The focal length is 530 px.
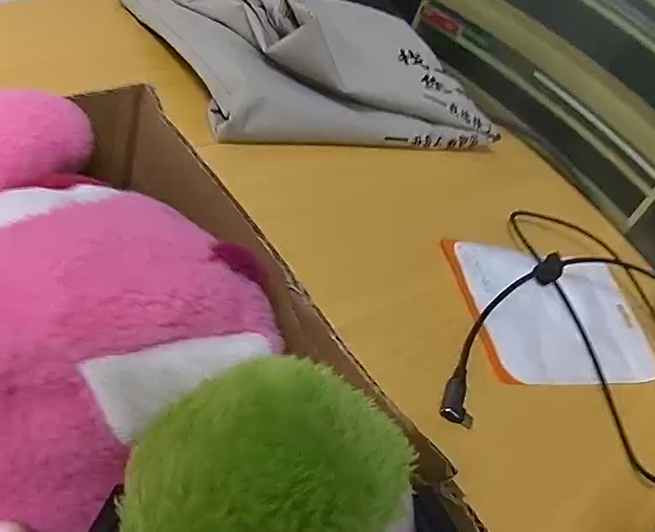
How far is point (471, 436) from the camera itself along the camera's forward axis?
0.254 meters

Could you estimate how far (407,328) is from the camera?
11.47 inches

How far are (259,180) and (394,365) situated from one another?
0.508ft

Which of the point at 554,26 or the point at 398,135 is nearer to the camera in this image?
the point at 398,135

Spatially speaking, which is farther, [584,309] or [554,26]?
[554,26]

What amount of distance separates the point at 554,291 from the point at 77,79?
40.8 centimetres

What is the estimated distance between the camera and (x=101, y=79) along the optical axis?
388 millimetres

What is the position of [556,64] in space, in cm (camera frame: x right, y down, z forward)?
(26.9, -24.5, 54.6)

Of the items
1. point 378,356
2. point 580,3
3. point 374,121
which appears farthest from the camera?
point 580,3

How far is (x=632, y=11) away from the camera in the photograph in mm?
454

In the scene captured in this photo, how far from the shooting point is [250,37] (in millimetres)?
404

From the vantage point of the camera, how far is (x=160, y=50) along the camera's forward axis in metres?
0.454

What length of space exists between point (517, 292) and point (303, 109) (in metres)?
0.207

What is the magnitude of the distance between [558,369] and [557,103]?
0.378 m

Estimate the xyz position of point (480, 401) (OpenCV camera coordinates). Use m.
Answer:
(0.085, 0.071, 0.272)

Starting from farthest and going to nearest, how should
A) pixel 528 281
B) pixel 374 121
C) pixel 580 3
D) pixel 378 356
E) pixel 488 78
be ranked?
pixel 488 78 → pixel 580 3 → pixel 374 121 → pixel 528 281 → pixel 378 356

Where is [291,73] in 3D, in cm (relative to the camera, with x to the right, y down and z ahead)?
(-2.6, -15.6, 40.3)

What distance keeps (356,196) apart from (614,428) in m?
0.237

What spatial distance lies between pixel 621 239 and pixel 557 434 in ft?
1.084

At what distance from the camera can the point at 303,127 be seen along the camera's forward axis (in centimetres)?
38.9

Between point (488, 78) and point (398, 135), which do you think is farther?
point (488, 78)

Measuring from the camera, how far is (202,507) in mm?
73

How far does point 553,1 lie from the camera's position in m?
0.518
